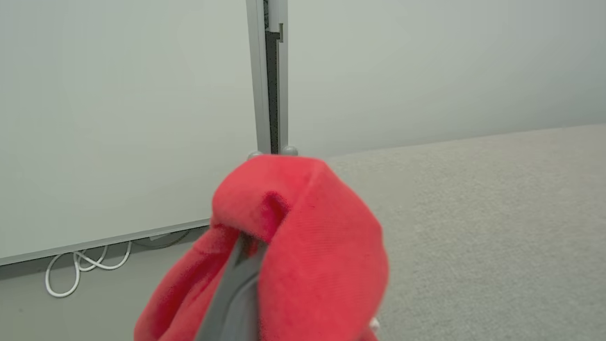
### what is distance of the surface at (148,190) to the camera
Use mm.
About 731 millimeters

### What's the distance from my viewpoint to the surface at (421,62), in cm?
About 78.4 centimeters

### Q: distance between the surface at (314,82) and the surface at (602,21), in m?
About 0.744 meters

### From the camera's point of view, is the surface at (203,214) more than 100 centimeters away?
No

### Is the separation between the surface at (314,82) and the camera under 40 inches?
Yes

